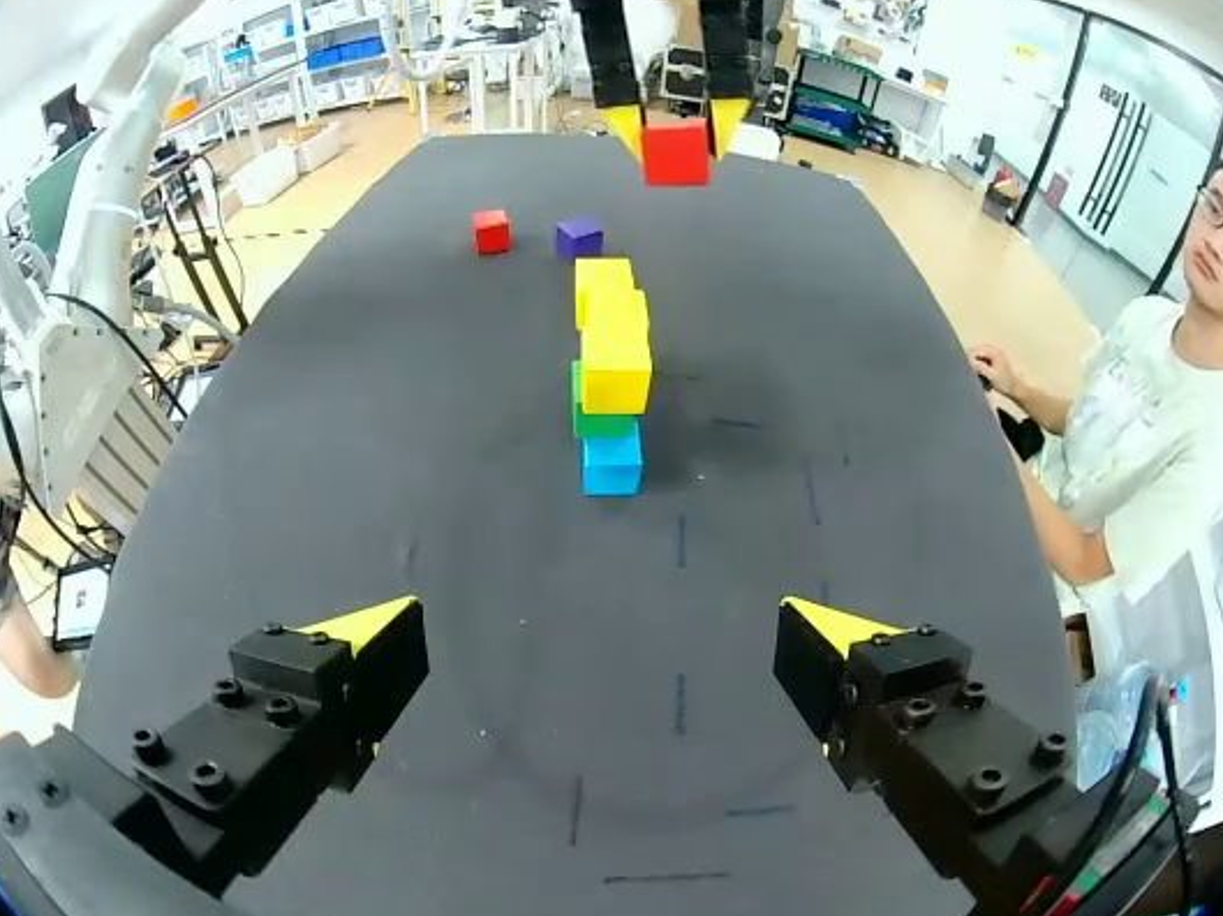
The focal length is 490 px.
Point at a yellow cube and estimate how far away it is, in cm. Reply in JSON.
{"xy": [616, 359], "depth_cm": 21.4}
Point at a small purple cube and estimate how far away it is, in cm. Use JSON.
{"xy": [581, 237], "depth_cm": 38.9}
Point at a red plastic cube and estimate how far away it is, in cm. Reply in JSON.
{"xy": [678, 149], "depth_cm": 19.9}
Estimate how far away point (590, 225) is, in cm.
39.9
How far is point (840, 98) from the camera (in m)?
2.651
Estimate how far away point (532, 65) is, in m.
2.001
